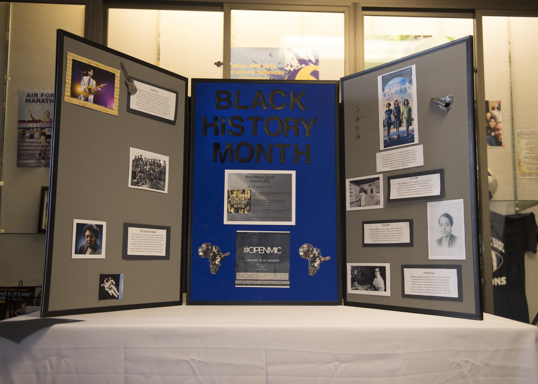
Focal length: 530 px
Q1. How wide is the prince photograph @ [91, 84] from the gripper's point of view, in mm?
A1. roughly 216 mm

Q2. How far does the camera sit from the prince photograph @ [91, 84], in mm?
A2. roughly 1731 mm

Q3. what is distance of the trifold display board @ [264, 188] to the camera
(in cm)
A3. roughly 191.1 cm

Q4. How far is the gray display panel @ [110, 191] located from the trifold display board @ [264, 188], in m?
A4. roughly 0.534 m

